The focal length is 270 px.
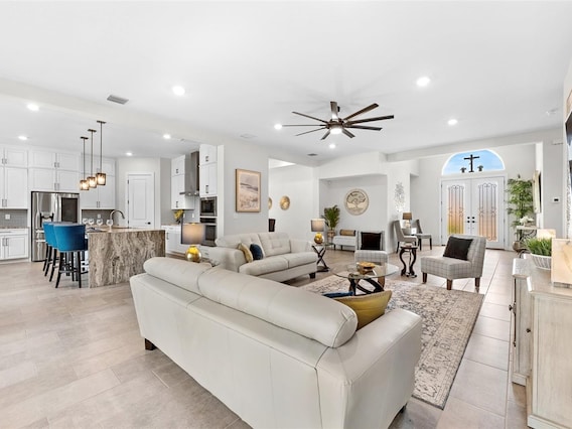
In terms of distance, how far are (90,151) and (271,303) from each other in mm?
7981

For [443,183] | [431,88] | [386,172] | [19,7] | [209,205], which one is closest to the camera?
[19,7]

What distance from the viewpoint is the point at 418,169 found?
10219 mm

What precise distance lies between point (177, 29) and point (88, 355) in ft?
9.70

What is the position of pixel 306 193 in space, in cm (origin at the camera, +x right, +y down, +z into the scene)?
(71, -69, 915)

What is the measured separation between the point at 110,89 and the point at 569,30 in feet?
16.3

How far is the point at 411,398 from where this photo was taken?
72.1 inches

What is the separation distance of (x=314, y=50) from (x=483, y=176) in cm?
892

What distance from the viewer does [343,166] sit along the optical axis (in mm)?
7982

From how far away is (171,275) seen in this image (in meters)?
2.09

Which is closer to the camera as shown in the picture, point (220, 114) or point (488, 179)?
point (220, 114)

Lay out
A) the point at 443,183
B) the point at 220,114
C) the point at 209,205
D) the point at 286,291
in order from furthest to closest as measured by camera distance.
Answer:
the point at 443,183
the point at 209,205
the point at 220,114
the point at 286,291

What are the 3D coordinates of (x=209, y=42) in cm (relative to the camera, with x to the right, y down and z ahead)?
(-72, -163, 259)

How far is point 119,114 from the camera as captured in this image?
427cm

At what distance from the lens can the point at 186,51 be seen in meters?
2.74

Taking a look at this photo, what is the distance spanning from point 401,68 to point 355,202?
5.78m

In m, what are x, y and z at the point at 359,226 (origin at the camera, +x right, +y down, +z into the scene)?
(2.30, 0.37, 8.52)

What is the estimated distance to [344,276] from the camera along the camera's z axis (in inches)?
133

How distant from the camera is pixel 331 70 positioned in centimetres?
310

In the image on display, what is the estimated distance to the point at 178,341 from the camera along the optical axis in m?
1.92

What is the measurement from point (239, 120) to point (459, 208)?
27.9 feet

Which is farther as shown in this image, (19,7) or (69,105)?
(69,105)
